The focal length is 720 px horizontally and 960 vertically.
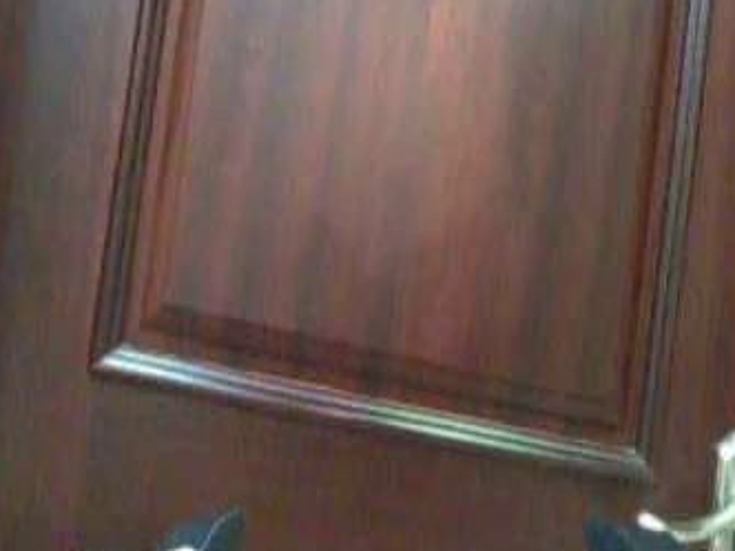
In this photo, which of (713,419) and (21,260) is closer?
(21,260)

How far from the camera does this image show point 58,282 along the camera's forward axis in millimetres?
525

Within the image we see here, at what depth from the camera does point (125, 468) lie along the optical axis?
52.4cm

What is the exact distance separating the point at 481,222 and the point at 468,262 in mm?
26

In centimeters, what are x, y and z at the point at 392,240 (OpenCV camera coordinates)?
(1.9, -2.0, 55.3)

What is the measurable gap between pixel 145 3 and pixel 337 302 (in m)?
0.219

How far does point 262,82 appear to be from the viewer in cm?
54.8

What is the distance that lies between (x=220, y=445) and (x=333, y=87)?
218 millimetres

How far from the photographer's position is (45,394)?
1.706 feet

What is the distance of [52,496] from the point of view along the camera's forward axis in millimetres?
518

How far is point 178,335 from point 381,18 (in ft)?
0.776

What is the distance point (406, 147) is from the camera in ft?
1.827

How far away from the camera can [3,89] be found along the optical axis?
525mm

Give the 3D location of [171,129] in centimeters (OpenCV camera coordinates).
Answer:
(-14.6, -8.1, 53.9)

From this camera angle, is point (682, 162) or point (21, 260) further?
point (682, 162)

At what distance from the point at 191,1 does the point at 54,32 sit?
0.327ft

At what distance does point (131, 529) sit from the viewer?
52.2cm

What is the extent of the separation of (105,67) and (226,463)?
236 mm

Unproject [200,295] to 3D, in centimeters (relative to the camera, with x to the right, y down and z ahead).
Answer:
(-12.4, 1.1, 53.6)

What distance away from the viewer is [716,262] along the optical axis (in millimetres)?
575
